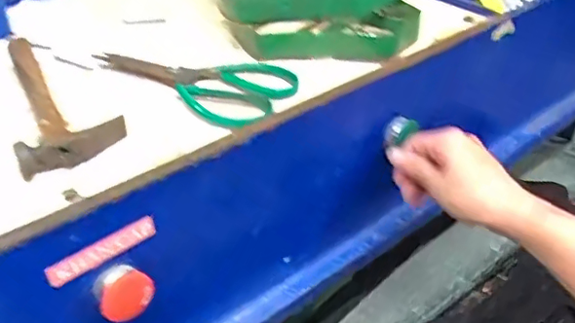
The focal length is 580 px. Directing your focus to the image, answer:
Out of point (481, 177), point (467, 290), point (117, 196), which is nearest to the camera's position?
point (117, 196)

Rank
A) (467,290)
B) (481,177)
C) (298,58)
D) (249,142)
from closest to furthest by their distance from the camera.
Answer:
(249,142)
(481,177)
(298,58)
(467,290)

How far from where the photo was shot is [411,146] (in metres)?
0.58

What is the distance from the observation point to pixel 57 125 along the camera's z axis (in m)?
0.46

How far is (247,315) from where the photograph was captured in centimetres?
56.5

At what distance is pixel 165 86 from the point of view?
0.54m

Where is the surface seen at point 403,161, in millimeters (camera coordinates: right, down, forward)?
(116, 0, 574)

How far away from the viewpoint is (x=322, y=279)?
1.969 ft

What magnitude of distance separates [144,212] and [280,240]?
0.569 feet

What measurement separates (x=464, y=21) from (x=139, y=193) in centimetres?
44.1

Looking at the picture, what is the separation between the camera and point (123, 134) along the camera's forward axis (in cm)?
47.6

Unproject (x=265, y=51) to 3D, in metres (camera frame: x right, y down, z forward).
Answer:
(-0.022, -0.113, 0.590)

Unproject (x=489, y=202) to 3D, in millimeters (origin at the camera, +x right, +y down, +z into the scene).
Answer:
(177, 36, 504)

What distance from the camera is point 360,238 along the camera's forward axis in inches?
25.21

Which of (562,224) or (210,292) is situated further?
(210,292)

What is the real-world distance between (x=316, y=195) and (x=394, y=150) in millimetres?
91

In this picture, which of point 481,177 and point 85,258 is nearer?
point 85,258

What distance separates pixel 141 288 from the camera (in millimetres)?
430

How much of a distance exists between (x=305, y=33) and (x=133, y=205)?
251 mm

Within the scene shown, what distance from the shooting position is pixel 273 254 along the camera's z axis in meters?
0.57

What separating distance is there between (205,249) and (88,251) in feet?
0.35

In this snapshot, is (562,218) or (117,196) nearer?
(117,196)

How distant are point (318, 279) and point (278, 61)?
0.749ft
